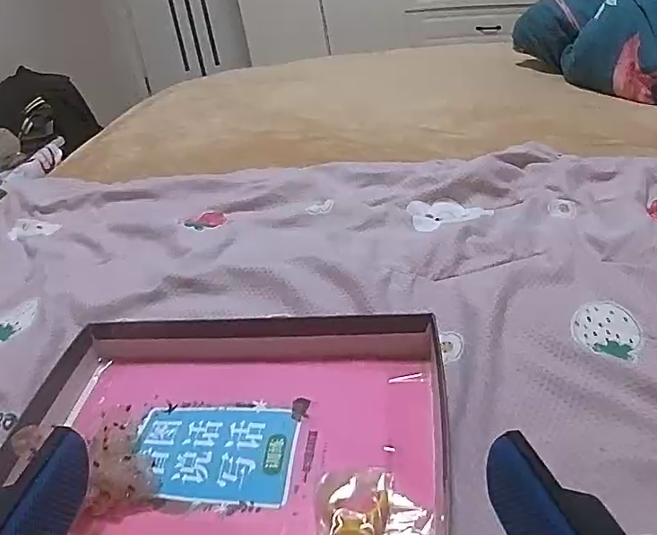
* **the spot at (409, 451) or the spot at (358, 141) nearer camera:** the spot at (409, 451)
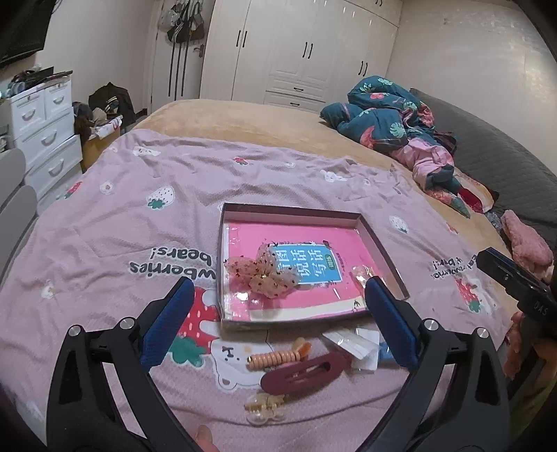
* **the spot at (181, 170) or the spot at (390, 288) nearer camera:** the spot at (390, 288)
